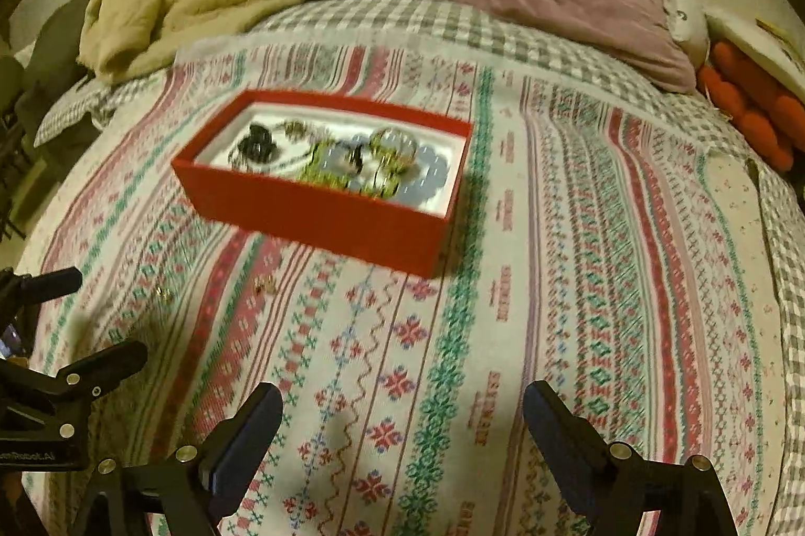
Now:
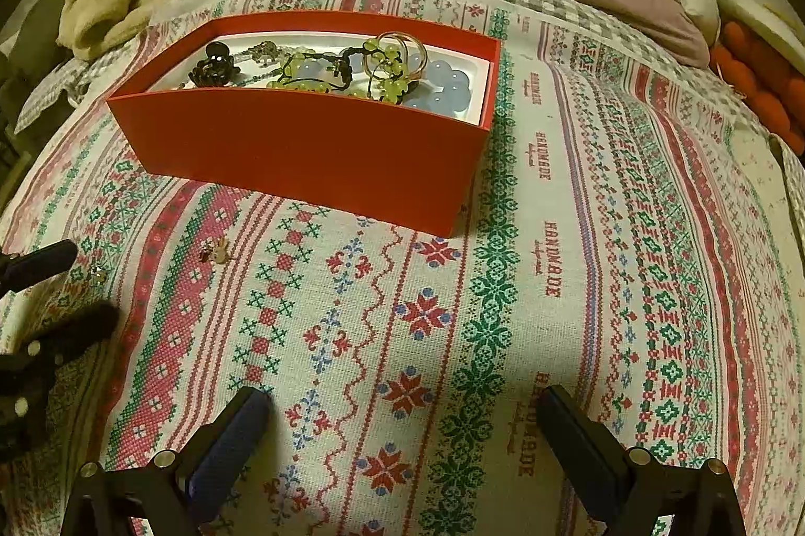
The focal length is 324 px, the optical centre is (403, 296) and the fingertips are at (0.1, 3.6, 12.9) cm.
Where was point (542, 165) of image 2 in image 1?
[506, 220]
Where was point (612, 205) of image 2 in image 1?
[561, 249]
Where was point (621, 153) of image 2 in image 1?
[578, 202]
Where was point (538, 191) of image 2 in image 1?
[500, 242]
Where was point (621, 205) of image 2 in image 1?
[569, 248]
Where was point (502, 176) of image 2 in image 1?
[473, 230]
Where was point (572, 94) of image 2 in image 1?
[542, 150]
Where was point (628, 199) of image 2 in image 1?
[577, 242]
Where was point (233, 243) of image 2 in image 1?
[280, 281]
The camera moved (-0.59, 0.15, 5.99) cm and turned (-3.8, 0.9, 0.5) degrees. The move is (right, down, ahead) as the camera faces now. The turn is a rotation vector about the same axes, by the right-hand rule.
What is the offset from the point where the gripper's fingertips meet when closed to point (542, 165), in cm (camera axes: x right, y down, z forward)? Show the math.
Match in image 1: (506, 220)
Lens distortion: too large to triangulate
Depth ≈ 15.2 cm
Right of the camera ≈ 7.4 cm
Down from the camera ≈ -7.0 cm
From the fingertips = (right, down, depth) - fingertips = (7.4, -7.0, 15.2) - (0.1, 3.6, 12.9) = (7.3, -10.6, 2.3) cm
If I closed now, would that point be between the fingertips? no
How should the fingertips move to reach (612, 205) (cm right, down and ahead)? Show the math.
Match in image 1: (561, 249)
Lens distortion: too large to triangulate
Depth ≈ 14.1 cm
Right of the camera ≈ 11.1 cm
Down from the camera ≈ -4.8 cm
From the fingertips = (right, down, depth) - fingertips = (11.1, -4.8, 14.1) - (0.1, 3.6, 12.9) = (11.0, -8.4, 1.2) cm
If I closed now, would that point be between the fingertips? no
